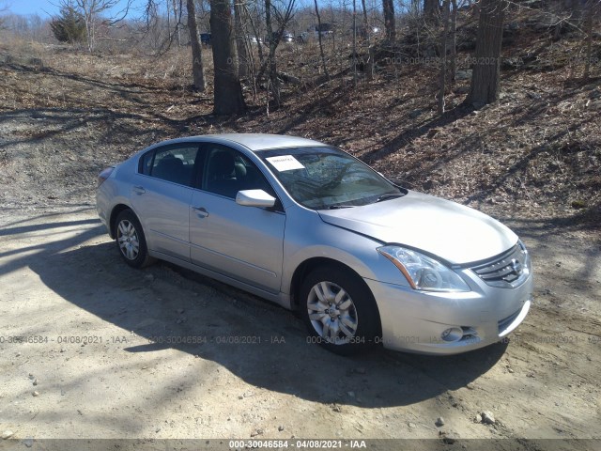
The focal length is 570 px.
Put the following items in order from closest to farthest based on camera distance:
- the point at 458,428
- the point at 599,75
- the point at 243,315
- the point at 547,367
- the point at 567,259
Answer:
the point at 458,428
the point at 547,367
the point at 243,315
the point at 567,259
the point at 599,75

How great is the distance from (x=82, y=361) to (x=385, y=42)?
15.4 metres

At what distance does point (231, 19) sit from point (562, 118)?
27.8 ft

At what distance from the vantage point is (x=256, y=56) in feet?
65.6

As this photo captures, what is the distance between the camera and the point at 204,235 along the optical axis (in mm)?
5164

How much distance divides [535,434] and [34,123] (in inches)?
487

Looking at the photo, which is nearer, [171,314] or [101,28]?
[171,314]

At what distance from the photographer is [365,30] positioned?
16078 mm

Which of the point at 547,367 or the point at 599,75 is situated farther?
the point at 599,75

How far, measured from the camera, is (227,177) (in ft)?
17.1

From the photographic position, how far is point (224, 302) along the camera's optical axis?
17.3 ft

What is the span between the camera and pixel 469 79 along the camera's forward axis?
1421 centimetres

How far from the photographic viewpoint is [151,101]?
55.3 ft

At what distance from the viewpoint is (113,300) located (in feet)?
17.4

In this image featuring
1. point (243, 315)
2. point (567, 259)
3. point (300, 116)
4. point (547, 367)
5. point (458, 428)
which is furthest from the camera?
point (300, 116)

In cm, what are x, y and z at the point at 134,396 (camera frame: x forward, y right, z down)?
(370, -108, 112)

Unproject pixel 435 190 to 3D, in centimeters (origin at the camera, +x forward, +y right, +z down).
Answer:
(938, 222, -58)

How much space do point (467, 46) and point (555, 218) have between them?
398 inches

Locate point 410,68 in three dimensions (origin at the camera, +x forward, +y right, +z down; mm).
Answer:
(16219, 3147, -4486)

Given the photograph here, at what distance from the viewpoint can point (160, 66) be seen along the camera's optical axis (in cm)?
2208

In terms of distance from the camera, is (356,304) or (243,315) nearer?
(356,304)

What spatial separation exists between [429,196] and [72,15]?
24854mm

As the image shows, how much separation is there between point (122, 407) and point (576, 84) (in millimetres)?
11747
